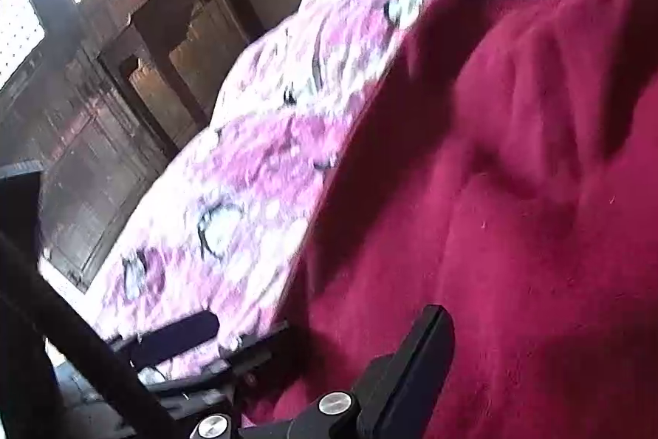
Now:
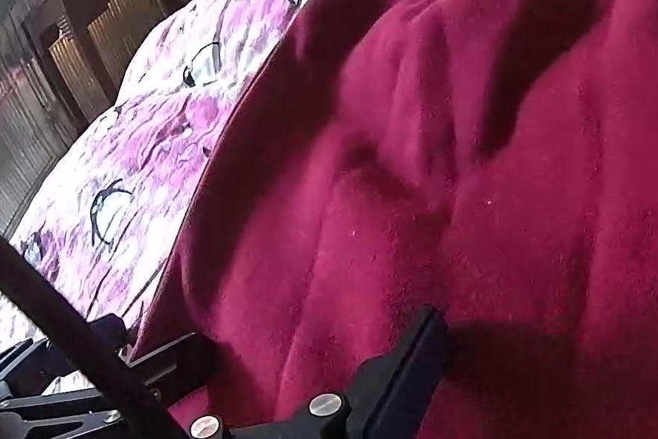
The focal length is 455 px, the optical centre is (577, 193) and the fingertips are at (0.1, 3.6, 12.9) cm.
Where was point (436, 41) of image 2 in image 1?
[549, 53]
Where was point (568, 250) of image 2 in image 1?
out of view
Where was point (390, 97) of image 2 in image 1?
[508, 108]
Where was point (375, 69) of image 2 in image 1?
[489, 82]
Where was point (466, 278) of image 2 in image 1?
[592, 273]
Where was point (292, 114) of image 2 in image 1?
[411, 128]
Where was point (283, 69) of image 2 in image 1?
[397, 87]
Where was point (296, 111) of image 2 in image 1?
[414, 125]
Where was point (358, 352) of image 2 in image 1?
[481, 347]
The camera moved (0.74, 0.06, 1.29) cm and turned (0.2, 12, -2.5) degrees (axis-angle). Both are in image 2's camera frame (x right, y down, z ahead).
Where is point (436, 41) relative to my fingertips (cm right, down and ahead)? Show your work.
Same point in image 1: (549, 53)
Lens distortion: too large to triangulate
Depth: about 16.9 cm
Right of the camera: about -5.7 cm
Down from the camera: about -6.1 cm
Offset = (right, down, depth) - fingertips = (-5.7, -6.1, 16.9) - (0.1, 3.6, 12.9) = (-5.8, -9.7, 4.0) cm
Would the fingertips close on that exact spot? no
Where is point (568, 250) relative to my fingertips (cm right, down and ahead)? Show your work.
Same point in image 1: out of view, so can't triangulate
Depth: about 13.3 cm
Right of the camera = (x - centre x) * depth / focal length = (568 - 577) * 13.3 / 455 = -0.3 cm
Down from the camera = (y - centre y) * depth / focal length = (250 - 193) * 13.3 / 455 = 1.7 cm
Offset = (right, down, depth) - fingertips = (-0.3, 1.7, 13.3) - (0.1, 3.6, 12.9) = (-0.4, -1.9, 0.4) cm
Would the fingertips close on that exact spot? no
